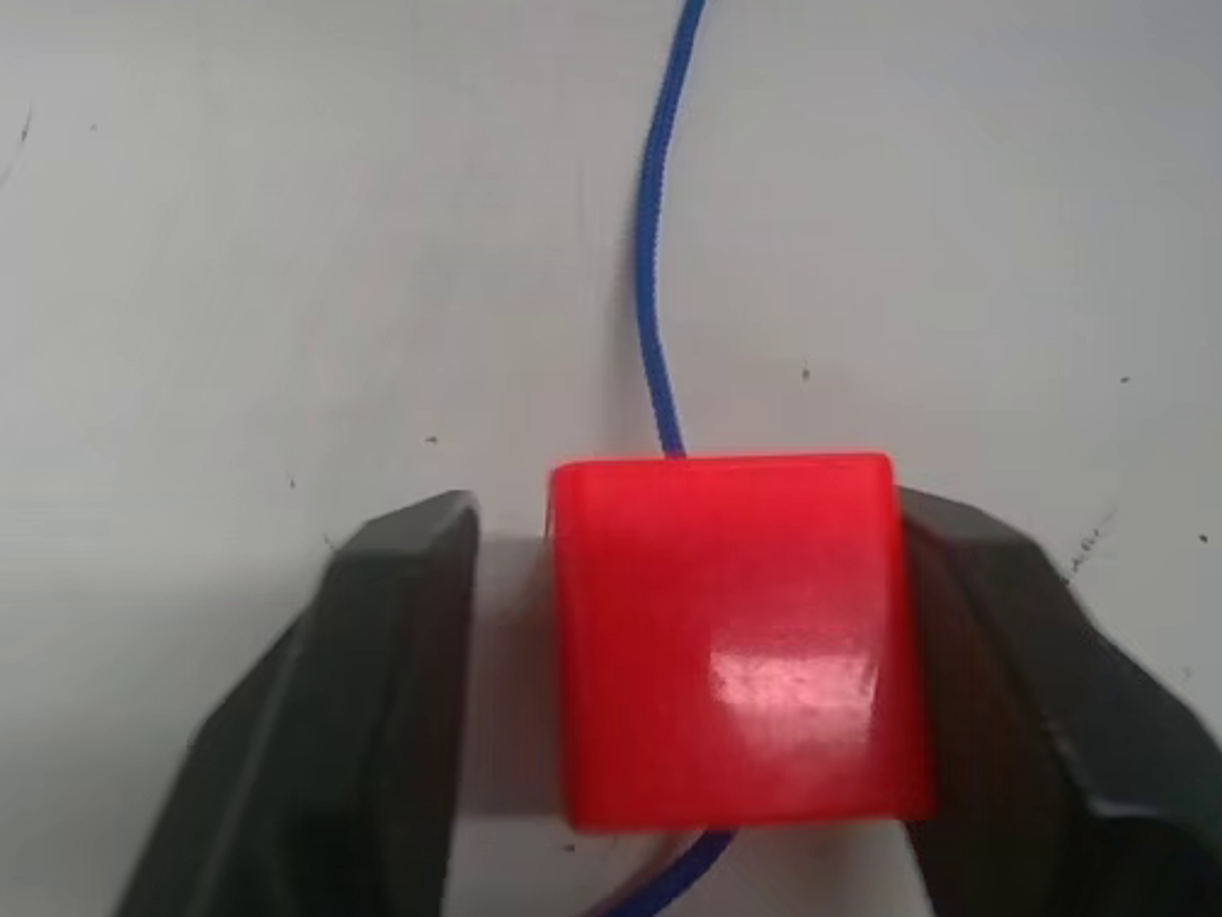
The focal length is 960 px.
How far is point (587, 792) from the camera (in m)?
0.078
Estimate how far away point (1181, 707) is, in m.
0.064
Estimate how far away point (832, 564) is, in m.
0.081
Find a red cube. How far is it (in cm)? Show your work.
Location: (738, 661)
Edges: (733, 460), (750, 823)
Size in pixels = √((750 − 733)² + (823 − 460)²) = 363 px
True size ≈ 3.0 cm
Depth = focal length × true size / size in pixels = 960 × 3.0 / 363 = 7.9 cm
